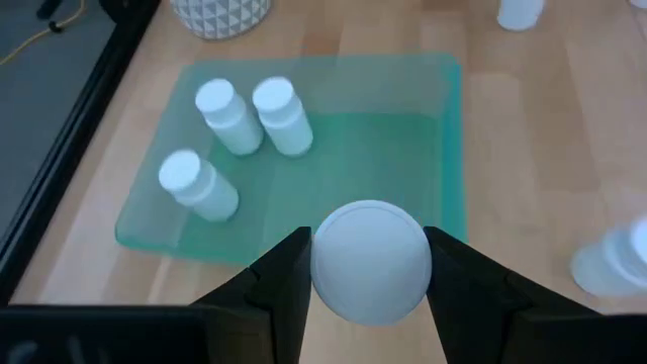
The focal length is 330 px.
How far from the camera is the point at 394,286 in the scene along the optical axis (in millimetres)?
92

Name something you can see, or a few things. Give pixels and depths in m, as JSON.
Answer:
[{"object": "pill bottle", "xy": [371, 259], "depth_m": 0.094}]

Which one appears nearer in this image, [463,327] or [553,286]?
[463,327]

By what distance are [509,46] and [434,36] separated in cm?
7.8

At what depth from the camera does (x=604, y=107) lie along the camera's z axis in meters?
0.293

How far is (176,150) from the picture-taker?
0.302 metres

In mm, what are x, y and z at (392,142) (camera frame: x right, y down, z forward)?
(63, -41, 313)

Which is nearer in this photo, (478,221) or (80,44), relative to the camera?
(478,221)

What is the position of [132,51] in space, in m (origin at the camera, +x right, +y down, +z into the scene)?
(-0.265, -0.184, 0.443)

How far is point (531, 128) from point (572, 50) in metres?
0.109

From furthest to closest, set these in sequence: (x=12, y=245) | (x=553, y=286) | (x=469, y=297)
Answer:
(x=12, y=245) > (x=553, y=286) > (x=469, y=297)

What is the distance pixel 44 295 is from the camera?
1.002 ft

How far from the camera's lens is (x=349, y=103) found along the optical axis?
32.4 cm

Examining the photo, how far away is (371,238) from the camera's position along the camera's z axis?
96 millimetres

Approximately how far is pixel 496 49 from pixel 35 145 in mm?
2032

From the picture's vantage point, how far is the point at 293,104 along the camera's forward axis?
0.901 feet

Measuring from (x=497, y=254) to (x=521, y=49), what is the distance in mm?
223

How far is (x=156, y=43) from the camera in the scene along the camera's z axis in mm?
446
